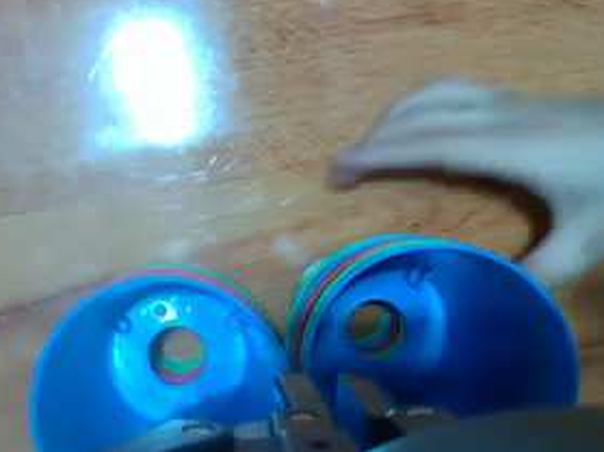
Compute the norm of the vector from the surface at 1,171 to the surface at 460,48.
My estimate is 20.2 cm.
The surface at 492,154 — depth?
It's roughly 36.5 cm from the lens.
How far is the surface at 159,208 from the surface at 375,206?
Roughly 9.2 cm in a straight line.
